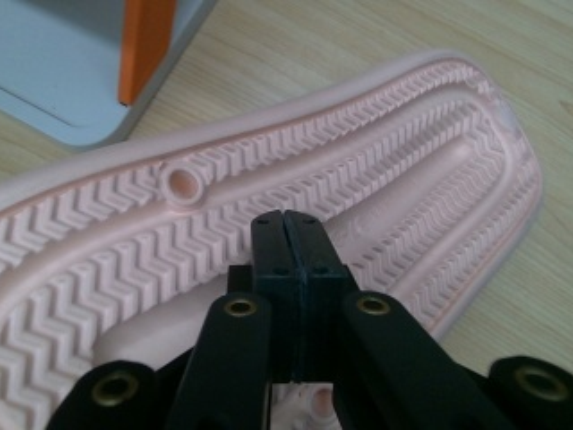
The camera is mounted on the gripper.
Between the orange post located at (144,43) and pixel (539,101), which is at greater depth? pixel (539,101)
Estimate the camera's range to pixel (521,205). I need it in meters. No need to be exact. 0.20 m from the camera.
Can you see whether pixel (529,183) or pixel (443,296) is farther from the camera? Pixel (529,183), I'd say.
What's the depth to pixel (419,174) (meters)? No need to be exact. Estimated at 0.18 m.
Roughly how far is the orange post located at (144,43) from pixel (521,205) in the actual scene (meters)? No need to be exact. Approximately 0.19 m.
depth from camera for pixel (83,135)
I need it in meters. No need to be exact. Roughly 0.18 m from the viewpoint.
